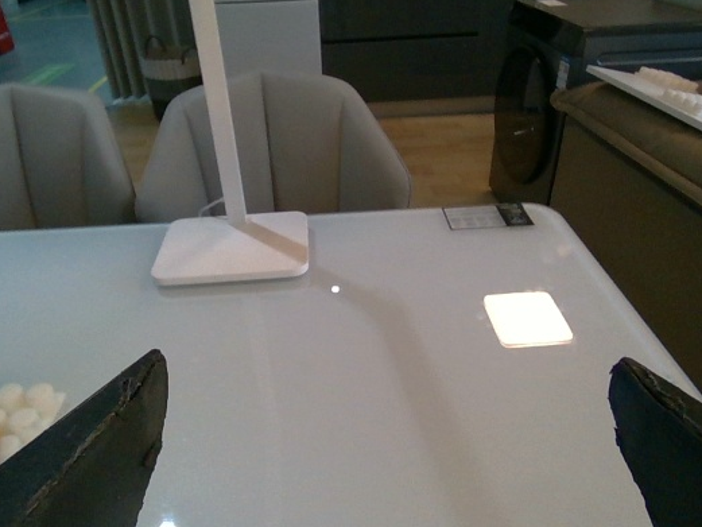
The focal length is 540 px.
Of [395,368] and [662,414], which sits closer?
[662,414]

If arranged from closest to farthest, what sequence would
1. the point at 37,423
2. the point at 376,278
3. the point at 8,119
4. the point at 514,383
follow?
the point at 37,423
the point at 514,383
the point at 376,278
the point at 8,119

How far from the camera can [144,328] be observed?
683 mm

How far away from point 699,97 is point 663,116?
0.112 meters

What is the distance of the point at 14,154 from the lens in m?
1.011

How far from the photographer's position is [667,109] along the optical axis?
4.626ft

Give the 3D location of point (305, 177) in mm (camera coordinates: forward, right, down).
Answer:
(1106, -95, -178)

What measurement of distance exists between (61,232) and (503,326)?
2.398 ft

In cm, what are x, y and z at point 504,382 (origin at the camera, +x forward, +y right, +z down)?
(59.6, 16.9, 13.1)

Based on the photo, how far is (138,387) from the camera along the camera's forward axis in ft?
0.281

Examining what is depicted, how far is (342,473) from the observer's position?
50.3cm

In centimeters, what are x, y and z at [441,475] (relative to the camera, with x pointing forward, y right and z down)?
(49.9, 8.3, 19.5)

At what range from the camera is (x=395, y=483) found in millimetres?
493

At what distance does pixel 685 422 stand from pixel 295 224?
79.8cm

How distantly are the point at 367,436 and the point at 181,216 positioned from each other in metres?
0.602

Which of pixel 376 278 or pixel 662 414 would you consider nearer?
pixel 662 414

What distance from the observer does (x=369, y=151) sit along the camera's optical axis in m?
1.043

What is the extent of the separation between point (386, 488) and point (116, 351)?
0.364 meters

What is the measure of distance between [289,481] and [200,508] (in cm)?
8.1

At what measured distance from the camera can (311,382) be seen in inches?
23.64

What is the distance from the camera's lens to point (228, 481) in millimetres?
497

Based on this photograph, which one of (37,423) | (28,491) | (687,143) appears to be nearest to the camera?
(28,491)

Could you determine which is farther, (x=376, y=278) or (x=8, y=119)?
(x=8, y=119)
